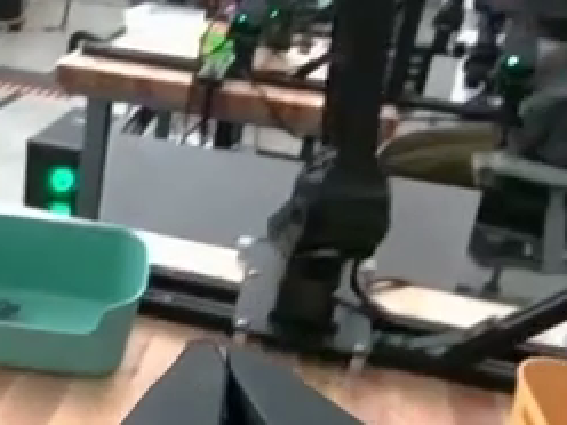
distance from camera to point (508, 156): 187 cm
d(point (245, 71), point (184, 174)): 30 cm
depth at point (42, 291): 67 cm
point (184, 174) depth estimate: 167 cm
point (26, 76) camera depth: 469 cm
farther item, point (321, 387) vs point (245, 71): Point (245, 71)
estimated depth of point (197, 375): 9 cm
